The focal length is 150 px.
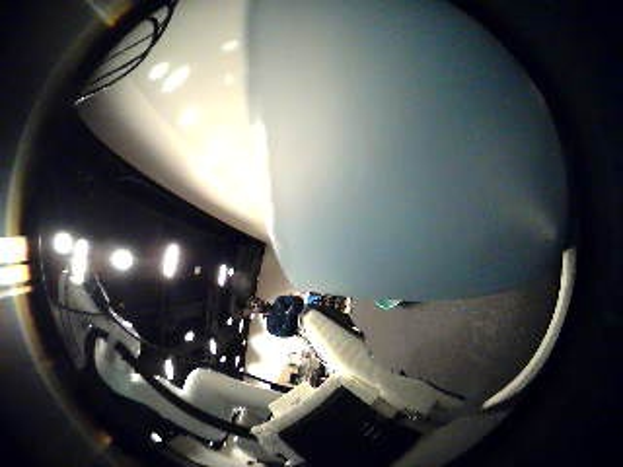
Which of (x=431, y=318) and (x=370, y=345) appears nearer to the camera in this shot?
(x=431, y=318)

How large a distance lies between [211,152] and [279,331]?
5.949 feet

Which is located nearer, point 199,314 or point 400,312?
point 400,312

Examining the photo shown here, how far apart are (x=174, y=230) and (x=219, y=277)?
1687mm

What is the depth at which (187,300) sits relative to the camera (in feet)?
8.498

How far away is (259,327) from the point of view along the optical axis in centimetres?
476.4

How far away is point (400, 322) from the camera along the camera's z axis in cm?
23.7

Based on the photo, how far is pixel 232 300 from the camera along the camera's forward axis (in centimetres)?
397.1

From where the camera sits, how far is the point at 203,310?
9.851 ft

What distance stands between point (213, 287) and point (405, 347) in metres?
4.303

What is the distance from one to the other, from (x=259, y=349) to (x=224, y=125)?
21.123 ft

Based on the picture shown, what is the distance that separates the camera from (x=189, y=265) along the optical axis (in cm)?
273.0

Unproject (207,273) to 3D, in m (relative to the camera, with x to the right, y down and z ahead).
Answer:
(-2.586, 1.100, 3.238)

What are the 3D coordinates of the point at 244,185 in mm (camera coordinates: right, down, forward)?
(-732, -495, 1557)

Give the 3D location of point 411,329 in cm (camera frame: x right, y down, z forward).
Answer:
(17.5, 17.1, 19.3)

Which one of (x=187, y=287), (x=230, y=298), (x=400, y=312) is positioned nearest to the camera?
(x=400, y=312)

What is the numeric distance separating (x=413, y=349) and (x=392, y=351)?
3.05 inches

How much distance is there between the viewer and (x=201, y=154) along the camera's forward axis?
3.483 feet

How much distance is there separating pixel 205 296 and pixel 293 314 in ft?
10.221

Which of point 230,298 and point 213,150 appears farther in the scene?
point 230,298

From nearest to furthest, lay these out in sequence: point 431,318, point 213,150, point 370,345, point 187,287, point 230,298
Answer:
1. point 431,318
2. point 370,345
3. point 213,150
4. point 187,287
5. point 230,298

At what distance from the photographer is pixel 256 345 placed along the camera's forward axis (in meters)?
4.523

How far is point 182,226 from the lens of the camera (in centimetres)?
251.5
